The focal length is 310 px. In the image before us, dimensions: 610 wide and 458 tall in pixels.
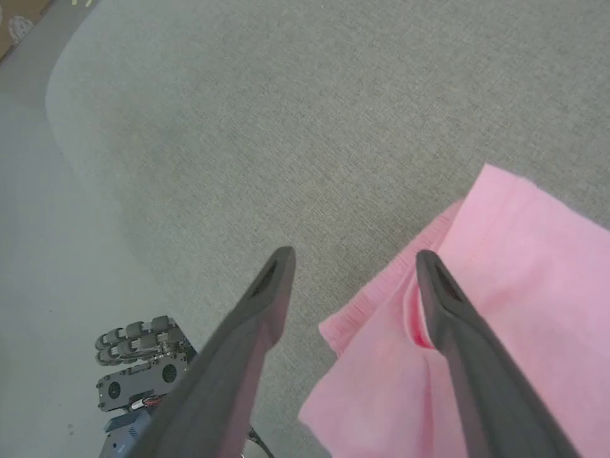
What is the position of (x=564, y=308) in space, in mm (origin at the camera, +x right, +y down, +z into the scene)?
(126, 39, 137)

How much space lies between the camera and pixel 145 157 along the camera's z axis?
28.9 centimetres

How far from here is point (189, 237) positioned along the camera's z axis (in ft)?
0.832

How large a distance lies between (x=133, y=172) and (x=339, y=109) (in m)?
0.195

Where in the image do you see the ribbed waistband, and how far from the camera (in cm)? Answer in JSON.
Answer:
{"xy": [375, 296], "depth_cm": 17.4}

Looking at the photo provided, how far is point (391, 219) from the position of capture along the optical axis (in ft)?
0.604

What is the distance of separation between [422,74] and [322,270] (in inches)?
5.58

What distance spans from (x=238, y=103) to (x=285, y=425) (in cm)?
22.7

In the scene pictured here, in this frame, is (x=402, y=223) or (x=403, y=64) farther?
(x=403, y=64)

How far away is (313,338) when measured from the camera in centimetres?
19.2

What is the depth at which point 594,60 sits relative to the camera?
0.158 meters

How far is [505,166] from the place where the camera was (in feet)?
0.536

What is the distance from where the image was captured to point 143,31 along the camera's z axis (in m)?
0.327

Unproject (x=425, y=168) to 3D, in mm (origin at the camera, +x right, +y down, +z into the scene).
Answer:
(73, -37, 181)

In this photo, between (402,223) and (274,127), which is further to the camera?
(274,127)

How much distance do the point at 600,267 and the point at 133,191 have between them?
335 mm

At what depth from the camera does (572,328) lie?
5.28 inches

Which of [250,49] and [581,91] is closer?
[581,91]
